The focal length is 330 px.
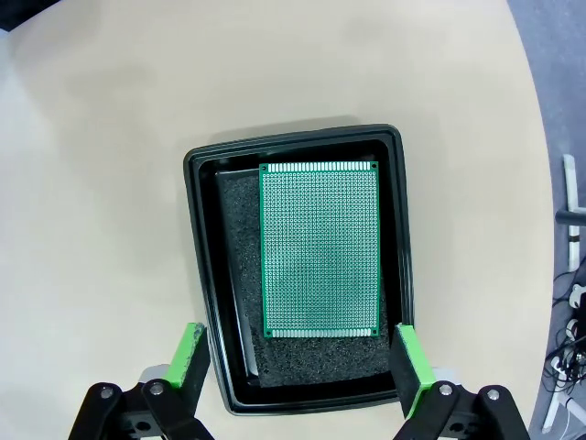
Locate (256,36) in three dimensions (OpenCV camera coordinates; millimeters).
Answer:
(-29, -146, 223)

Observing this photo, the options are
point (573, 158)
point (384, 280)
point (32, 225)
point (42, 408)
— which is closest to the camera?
point (384, 280)

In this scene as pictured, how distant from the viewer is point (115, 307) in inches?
9.90

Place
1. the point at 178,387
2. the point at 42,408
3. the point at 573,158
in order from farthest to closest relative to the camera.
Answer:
the point at 573,158 → the point at 42,408 → the point at 178,387

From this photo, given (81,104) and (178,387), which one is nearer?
(178,387)

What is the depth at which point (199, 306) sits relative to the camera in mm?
246

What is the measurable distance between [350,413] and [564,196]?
121.3 centimetres

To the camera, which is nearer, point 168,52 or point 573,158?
point 168,52

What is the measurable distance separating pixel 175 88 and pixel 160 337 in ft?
0.665

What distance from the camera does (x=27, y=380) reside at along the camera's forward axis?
27.1 centimetres

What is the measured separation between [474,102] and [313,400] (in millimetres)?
256

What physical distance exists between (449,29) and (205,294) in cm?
27.5

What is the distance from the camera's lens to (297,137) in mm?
207

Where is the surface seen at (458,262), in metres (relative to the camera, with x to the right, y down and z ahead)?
(0.127, 0.027, 0.233)

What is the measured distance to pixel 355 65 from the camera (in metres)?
0.222

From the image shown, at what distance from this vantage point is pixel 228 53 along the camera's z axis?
226mm

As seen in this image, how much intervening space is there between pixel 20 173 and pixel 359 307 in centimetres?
33.8

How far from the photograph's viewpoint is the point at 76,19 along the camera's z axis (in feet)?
0.749

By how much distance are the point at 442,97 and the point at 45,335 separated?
42.9cm

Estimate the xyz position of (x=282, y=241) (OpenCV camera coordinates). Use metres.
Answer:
(-0.008, 0.010, 0.221)

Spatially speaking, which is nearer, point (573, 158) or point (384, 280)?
point (384, 280)

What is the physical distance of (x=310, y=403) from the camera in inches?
8.49

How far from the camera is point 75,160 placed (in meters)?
0.241
